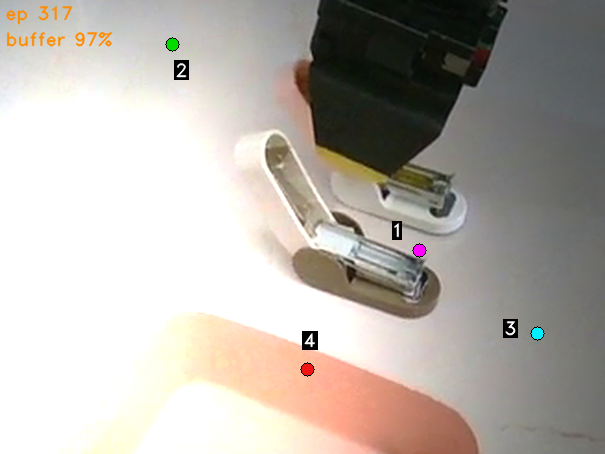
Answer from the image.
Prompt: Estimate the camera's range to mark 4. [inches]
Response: 10.6in

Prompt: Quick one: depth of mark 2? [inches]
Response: 18.3in

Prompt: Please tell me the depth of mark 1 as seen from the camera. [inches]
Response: 13.8in

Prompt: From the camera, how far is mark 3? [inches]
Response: 12.6in

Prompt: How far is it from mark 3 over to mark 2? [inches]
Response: 11.3in

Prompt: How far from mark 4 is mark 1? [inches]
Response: 4.2in

